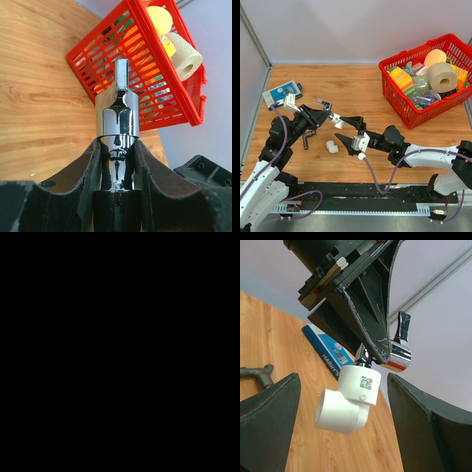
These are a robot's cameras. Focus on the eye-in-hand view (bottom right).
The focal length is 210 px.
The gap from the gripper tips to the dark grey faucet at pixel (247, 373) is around 12 inches.
